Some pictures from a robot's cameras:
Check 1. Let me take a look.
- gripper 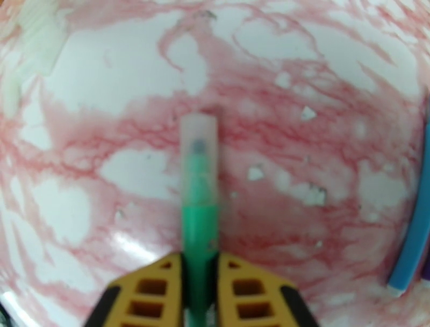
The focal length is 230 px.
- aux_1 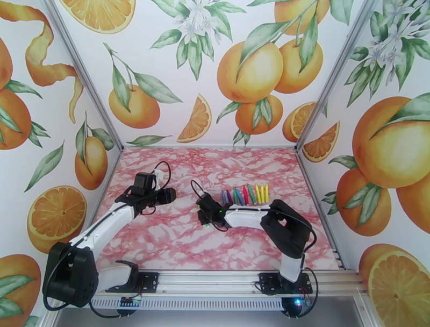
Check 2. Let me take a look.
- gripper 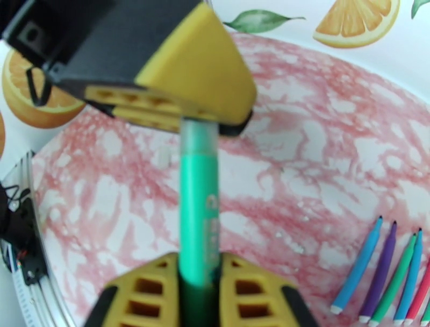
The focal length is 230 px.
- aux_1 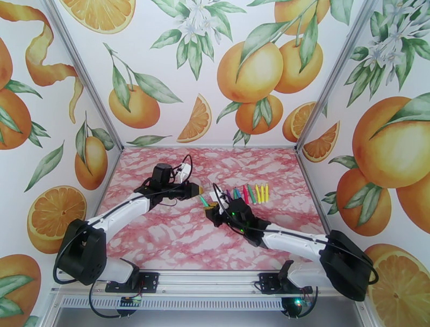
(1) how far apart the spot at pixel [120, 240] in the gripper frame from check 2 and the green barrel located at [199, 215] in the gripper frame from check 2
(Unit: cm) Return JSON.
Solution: {"value_cm": 23.5}
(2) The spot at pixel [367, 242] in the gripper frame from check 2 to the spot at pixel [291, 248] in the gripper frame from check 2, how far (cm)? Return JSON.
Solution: {"value_cm": 9.2}
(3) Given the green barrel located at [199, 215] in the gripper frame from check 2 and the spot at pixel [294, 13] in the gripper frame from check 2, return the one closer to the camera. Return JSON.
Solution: {"value": "green barrel located at [199, 215] in the gripper frame from check 2"}
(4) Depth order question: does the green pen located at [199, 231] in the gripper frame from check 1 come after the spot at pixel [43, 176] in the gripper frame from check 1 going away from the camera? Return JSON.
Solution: {"value": false}
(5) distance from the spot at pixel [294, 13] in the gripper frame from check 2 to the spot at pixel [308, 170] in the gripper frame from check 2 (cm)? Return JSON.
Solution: {"value_cm": 43.2}
